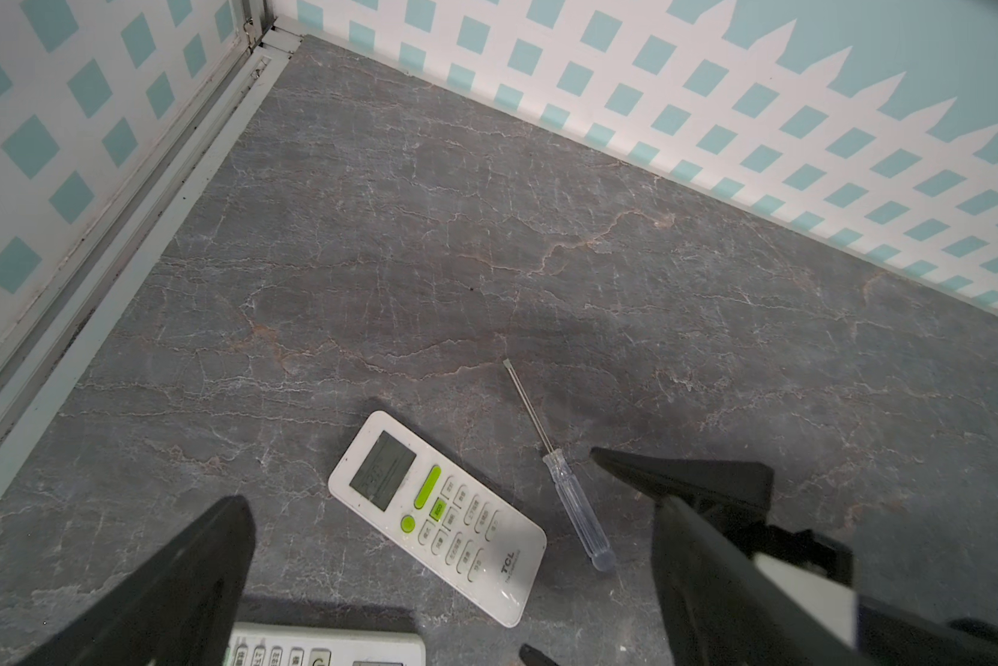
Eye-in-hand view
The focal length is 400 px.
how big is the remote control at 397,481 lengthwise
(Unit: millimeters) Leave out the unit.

138

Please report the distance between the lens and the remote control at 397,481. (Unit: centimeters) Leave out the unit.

25.4

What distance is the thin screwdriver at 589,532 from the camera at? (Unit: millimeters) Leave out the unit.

284

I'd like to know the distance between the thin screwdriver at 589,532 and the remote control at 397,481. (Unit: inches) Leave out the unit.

5.6

